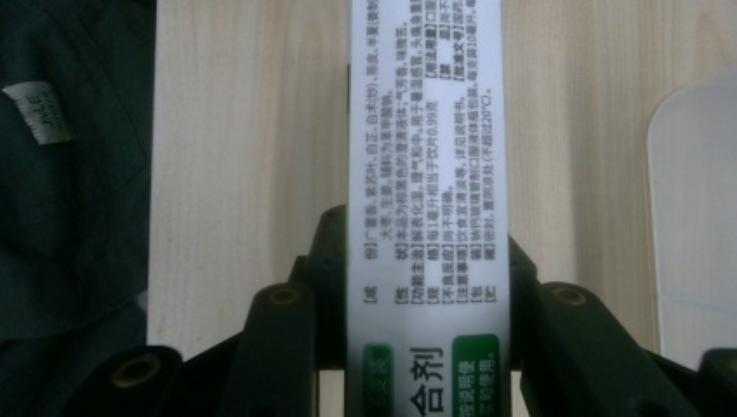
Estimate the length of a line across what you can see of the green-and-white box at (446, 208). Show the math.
Real span ≈ 2.9 cm
Edges: (348, 208), (506, 208)
Span in the image = 506 − 348 = 158 px
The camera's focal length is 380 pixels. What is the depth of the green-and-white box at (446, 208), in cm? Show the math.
Depth = focal length × real span / span in the image = 380 × 2.9 / 158 = 7.0 cm
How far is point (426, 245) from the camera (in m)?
0.067
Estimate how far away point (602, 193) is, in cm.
16.7
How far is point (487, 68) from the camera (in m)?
0.071
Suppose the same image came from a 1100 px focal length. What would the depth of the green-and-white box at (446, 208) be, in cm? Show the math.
Depth = focal length × real span / span in the image = 1100 × 2.9 / 158 = 20.2 cm
